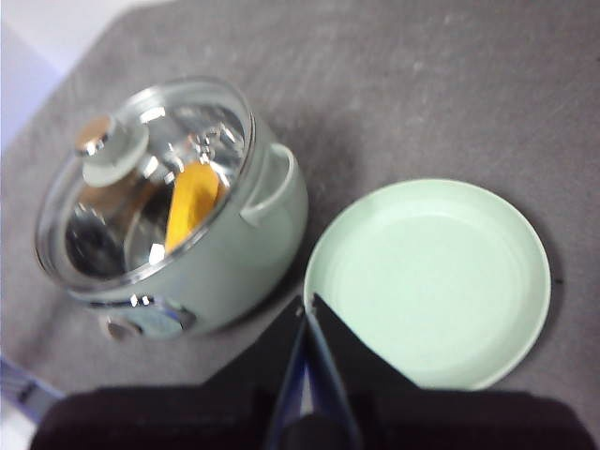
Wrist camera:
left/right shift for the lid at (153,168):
Left: 17.4 centimetres
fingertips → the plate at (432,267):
26.7 centimetres
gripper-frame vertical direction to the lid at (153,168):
Down
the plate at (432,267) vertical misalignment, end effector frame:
Down: 10.0 centimetres
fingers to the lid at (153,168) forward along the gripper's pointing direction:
35.6 centimetres
